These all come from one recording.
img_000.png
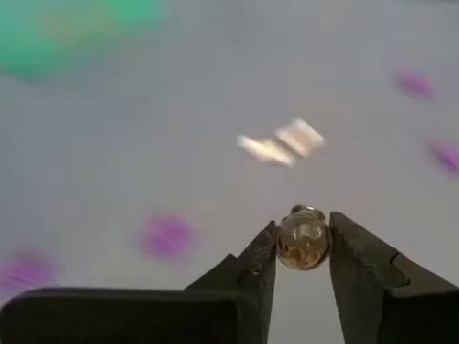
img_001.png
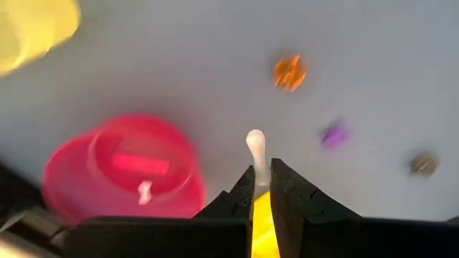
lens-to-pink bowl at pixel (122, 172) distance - 0.220 meters.
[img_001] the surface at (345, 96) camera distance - 0.198 meters.
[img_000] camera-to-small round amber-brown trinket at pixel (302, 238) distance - 0.094 meters.
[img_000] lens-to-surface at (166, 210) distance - 0.195 meters.
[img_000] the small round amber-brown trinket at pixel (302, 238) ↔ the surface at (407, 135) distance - 0.184 meters.
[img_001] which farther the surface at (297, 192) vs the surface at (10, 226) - The surface at (10, 226).
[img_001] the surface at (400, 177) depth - 0.253 meters.
